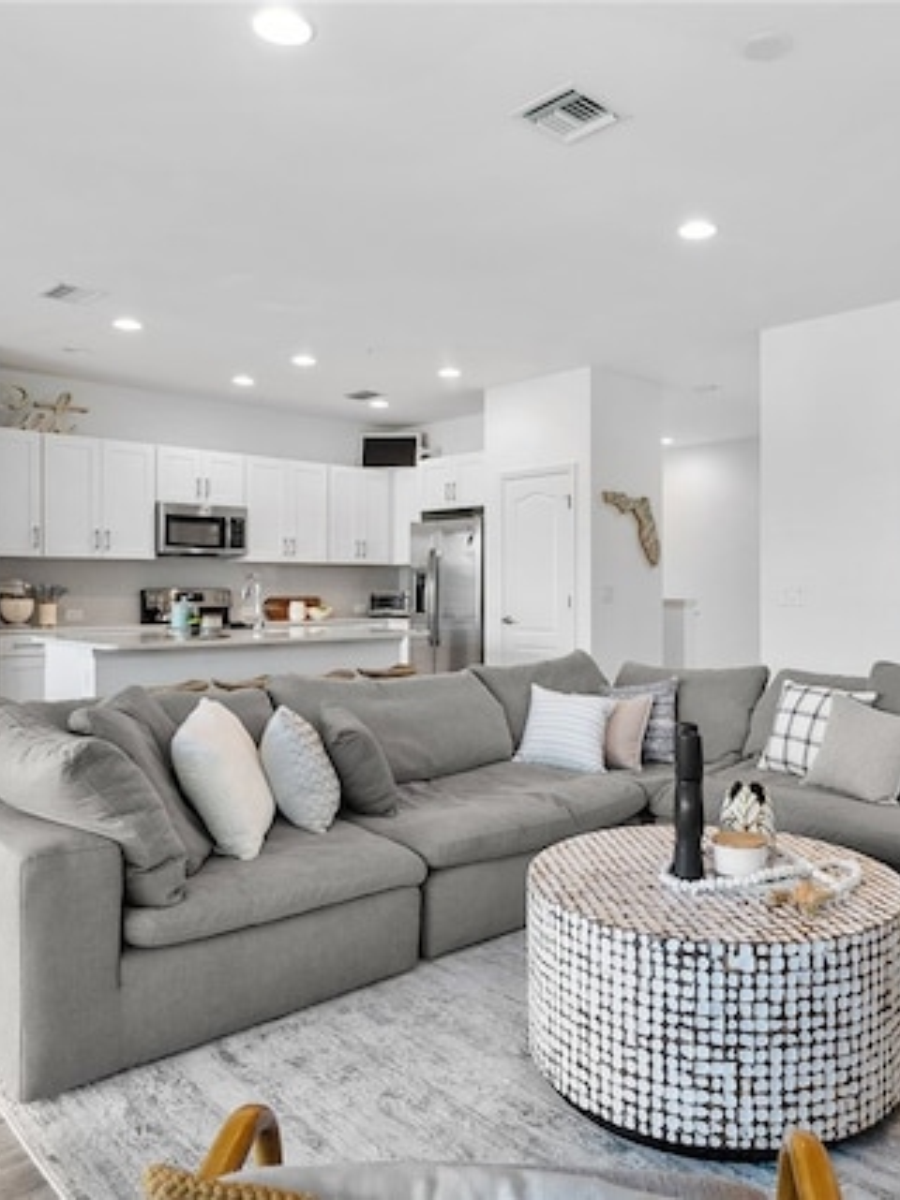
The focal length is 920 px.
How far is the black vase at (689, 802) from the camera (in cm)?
224.8
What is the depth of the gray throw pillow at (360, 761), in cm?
306.6
